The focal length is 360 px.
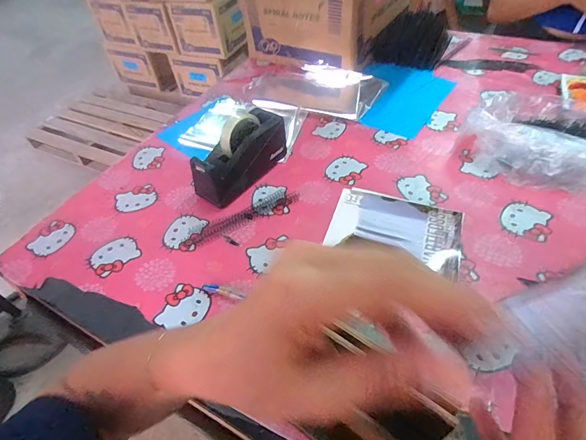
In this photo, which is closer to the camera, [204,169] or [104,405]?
[104,405]

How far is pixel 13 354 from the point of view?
1484 millimetres

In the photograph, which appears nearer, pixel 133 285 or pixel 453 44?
pixel 133 285

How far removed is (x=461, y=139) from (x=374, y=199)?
269 millimetres

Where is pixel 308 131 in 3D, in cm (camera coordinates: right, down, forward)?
(3.5, -20.2, 82.8)

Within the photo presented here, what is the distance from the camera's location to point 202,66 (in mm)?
2426

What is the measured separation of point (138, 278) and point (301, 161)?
1.304 feet

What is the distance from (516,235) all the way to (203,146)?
66.7cm

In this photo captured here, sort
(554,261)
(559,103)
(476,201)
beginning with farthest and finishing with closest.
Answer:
(559,103) → (476,201) → (554,261)

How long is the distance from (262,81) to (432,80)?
467 millimetres

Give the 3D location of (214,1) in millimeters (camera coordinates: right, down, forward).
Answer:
(-477, -1323, 2147)

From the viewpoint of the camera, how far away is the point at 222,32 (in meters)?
2.29

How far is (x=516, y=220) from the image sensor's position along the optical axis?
623mm

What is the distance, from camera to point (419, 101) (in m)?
0.90

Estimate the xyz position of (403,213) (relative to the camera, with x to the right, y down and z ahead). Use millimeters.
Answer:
(183, -11, 608)

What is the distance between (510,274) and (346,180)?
0.32 metres

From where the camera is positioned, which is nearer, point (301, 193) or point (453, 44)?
point (301, 193)

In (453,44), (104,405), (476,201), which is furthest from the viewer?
(453,44)

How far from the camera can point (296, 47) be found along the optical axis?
1017mm

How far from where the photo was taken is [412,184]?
0.70m

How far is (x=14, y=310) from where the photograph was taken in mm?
1471

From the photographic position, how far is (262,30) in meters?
1.03

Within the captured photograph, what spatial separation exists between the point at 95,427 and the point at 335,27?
936mm
